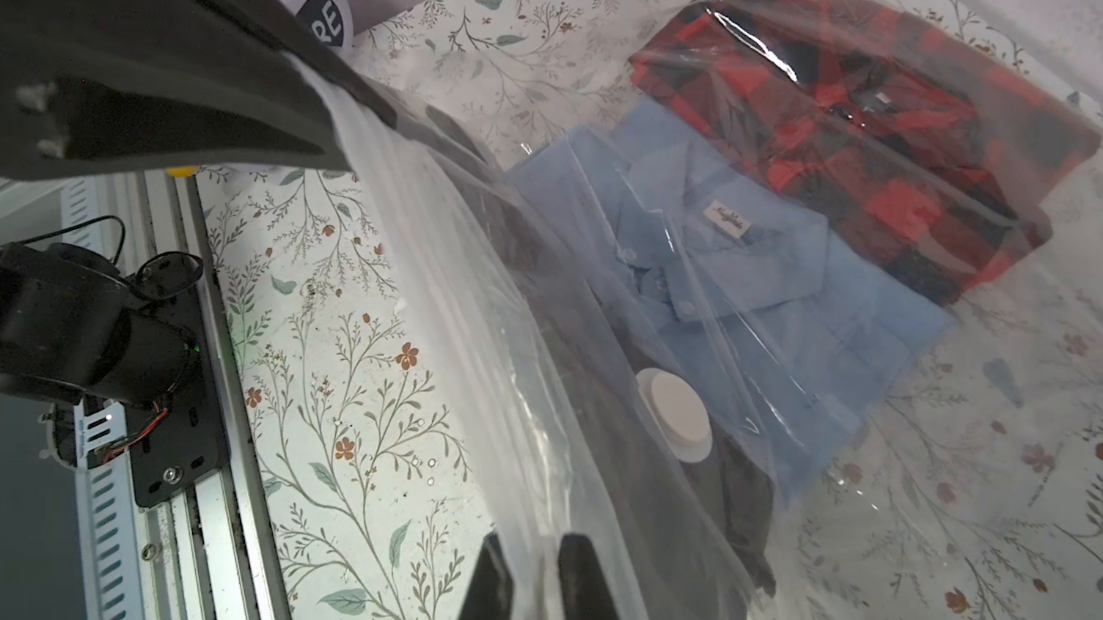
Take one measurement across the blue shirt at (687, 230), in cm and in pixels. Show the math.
Actual size: about 29.5 cm
Opposite edges: (582, 127), (870, 408)
Size in the image = sqrt((870 - 582)^2 + (408 - 127)^2) = 402 px
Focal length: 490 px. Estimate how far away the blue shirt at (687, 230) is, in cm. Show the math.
Distance from the camera = focal length * actual size / size in the image = 490 * 29.5 / 402 = 36.0 cm
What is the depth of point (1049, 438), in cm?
31.1
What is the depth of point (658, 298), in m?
0.371
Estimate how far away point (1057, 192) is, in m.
0.368
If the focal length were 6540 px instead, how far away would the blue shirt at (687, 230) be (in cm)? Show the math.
Distance from the camera = focal length * actual size / size in the image = 6540 * 29.5 / 402 = 479.9 cm
